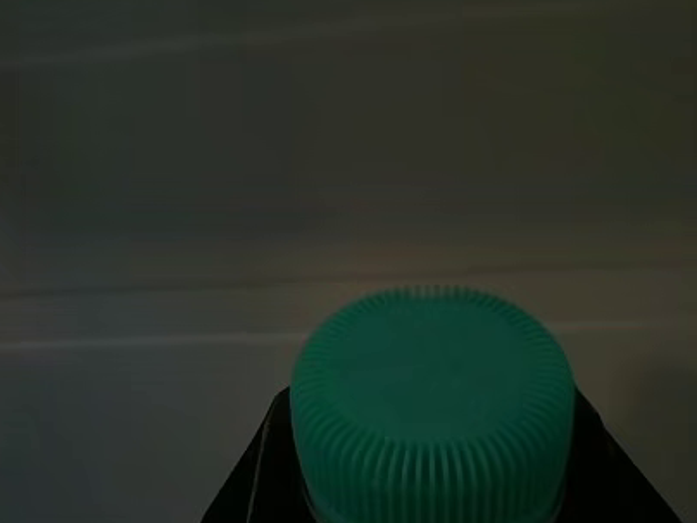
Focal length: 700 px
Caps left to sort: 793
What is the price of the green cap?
Can't tell from the photo.
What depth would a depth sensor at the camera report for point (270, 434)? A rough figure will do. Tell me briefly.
Maybe 79 mm.
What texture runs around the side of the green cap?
It has narrow vertical ridges all the way along its visible side.
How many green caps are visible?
One.
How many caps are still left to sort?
There are 793 caps left to sort.
